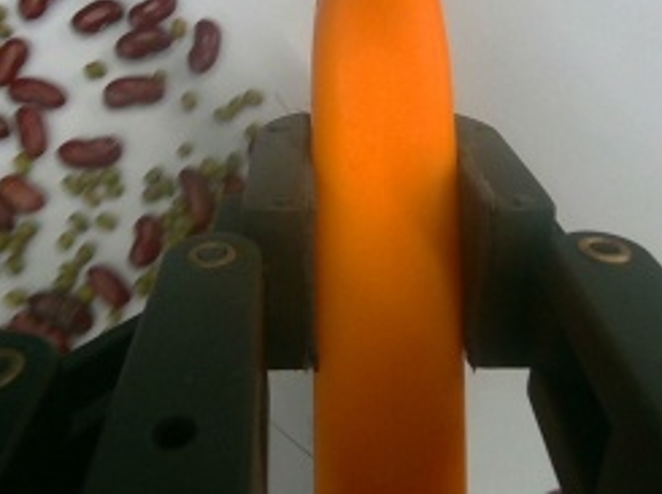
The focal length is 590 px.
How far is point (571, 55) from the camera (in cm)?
21.2
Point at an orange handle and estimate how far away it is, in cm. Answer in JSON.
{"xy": [390, 368], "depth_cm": 7.9}
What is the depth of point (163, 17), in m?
0.177
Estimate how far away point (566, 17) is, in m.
0.215
